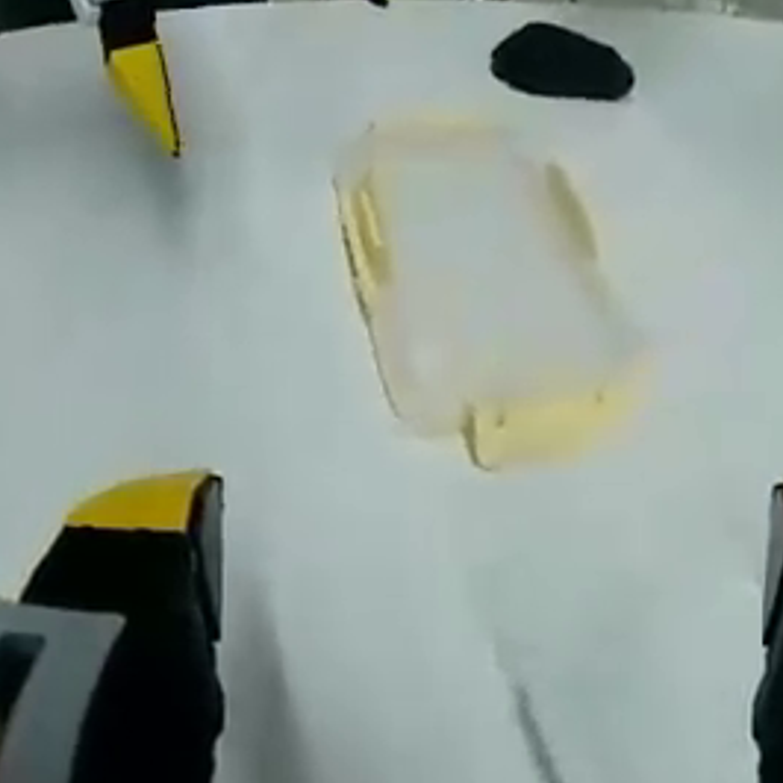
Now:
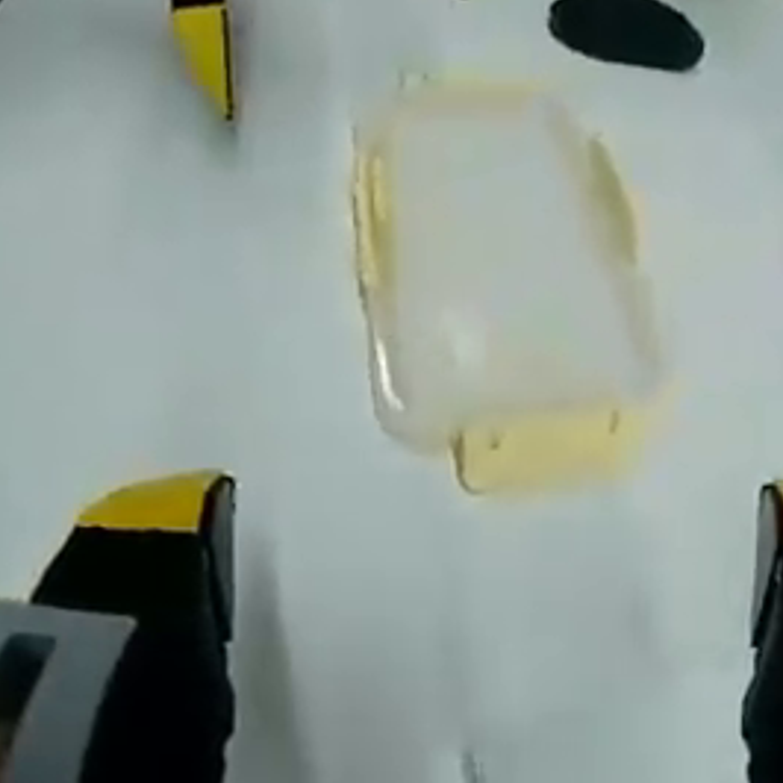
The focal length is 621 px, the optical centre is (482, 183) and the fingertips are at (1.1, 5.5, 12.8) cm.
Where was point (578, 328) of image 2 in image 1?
[556, 323]
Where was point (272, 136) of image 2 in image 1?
[249, 182]
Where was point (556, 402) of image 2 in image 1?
[545, 386]
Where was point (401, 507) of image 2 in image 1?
[415, 487]
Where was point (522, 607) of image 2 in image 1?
[541, 563]
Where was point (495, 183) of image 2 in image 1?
[465, 208]
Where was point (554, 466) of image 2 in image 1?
[553, 440]
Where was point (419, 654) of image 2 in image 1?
[443, 621]
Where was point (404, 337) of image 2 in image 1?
[406, 341]
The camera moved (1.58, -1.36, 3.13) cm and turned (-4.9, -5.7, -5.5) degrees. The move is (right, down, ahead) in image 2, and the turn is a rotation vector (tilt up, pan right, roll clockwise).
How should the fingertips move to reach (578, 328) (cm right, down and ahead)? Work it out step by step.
Same point in image 1: (556, 323)
Lens distortion: small
Corrected for the turn = (556, 323) rotated by (4.9, 5.7, 5.5) degrees = (607, 279)
Shift in y = 279 - 328 = -49 px
Pixels from centre = 279 - 183 = 96 px
Depth = (focal length · move down - pixels from centre · move ahead) / shift = (621 · (-1.36) - 96 · 3.13) / (-49) = (-844.56 - 300.48) / (-49) = -1145.04 / (-49) = 23.4 cm
Right of the camera ≈ 3.7 cm
Down from the camera ≈ 5.6 cm
From the fingertips = (right, down, depth) - fingertips = (3.7, 5.6, 23.4) - (1.1, 5.5, 12.8) = (2.6, 0.1, 10.6) cm
Between the fingers? no
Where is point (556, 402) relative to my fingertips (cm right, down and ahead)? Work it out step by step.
Same point in image 1: (545, 386)
Lens distortion: small
Corrected for the turn = (545, 386) rotated by (4.9, 5.7, 5.5) degrees = (589, 339)
Shift in y = 339 - 402 = -63 px
Pixels from centre = 339 - 183 = 156 px
Depth = (focal length · move down - pixels from centre · move ahead) / shift = (621 · (-1.36) - 156 · 3.13) / (-63) = (-844.56 - 488.28) / (-63) = -1332.84 / (-63) = 21.2 cm
Right of the camera ≈ 2.7 cm
Down from the camera ≈ 7.8 cm
From the fingertips = (right, down, depth) - fingertips = (2.7, 7.8, 21.2) - (1.1, 5.5, 12.8) = (1.6, 2.3, 8.4) cm
Between the fingers? no
